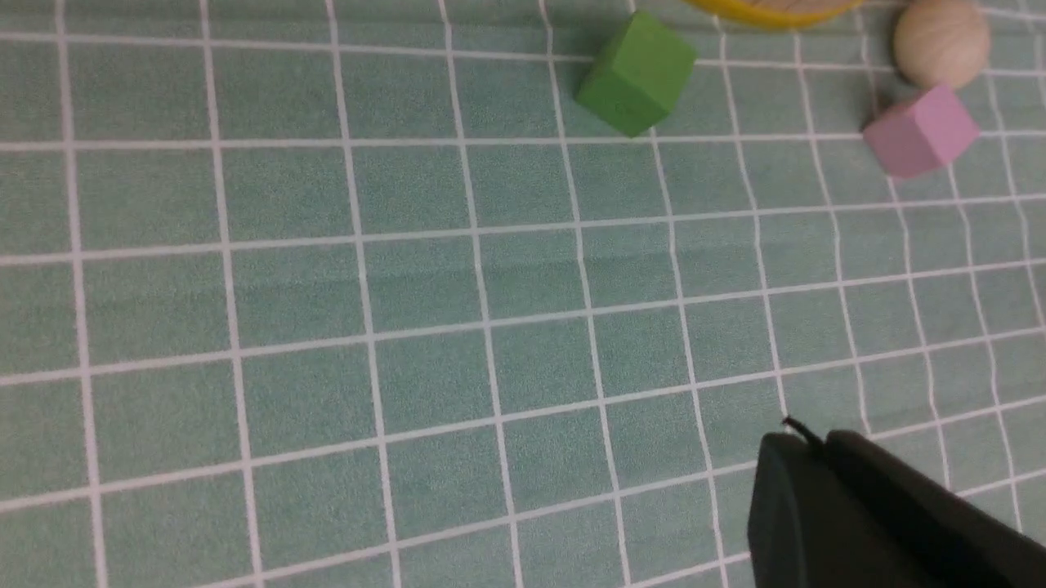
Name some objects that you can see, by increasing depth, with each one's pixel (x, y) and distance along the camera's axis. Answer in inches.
- green cube: [636, 81], 12.3 in
- pink cube: [923, 134], 14.5 in
- beige round object: [936, 42], 15.4 in

